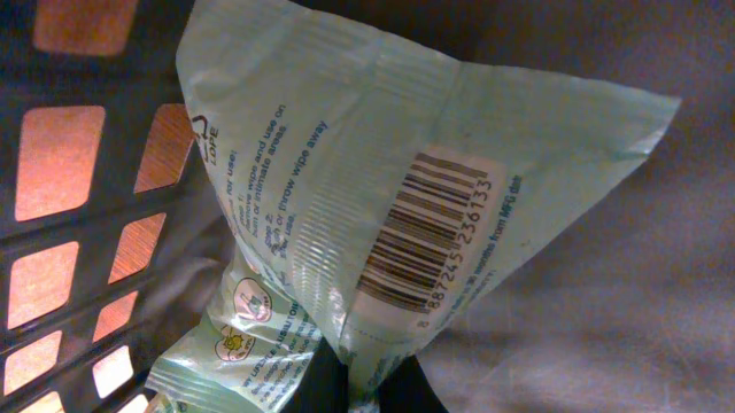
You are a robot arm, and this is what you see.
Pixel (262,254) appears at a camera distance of 82 mm.
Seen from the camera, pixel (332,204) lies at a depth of 71 mm.
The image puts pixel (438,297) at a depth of 70 mm.
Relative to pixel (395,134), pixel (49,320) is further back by 25 mm.
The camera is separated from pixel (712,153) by 70 mm.
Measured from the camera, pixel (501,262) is 69 mm away.
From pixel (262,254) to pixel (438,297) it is 39 mm.
